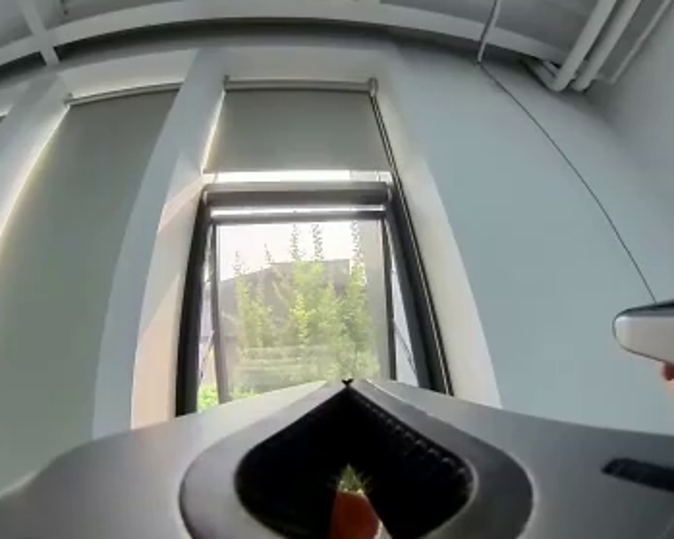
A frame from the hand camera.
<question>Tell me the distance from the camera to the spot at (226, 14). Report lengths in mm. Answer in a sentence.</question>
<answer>Looking through the camera, the spot at (226, 14) is about 1017 millimetres away.</answer>
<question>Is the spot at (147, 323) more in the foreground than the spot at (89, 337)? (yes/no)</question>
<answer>Yes</answer>
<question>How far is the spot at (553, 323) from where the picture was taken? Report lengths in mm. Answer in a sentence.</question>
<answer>Measured from the camera, the spot at (553, 323) is 664 millimetres away.</answer>
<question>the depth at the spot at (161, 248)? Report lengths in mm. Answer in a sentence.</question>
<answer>Along the camera's viewing axis, the spot at (161, 248) is 686 millimetres out.</answer>
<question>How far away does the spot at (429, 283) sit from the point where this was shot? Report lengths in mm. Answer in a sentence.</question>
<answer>The estimated depth of the spot at (429, 283) from the camera is 925 millimetres.</answer>
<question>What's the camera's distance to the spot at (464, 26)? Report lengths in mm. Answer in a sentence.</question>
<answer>The spot at (464, 26) has a depth from the camera of 1119 millimetres.</answer>
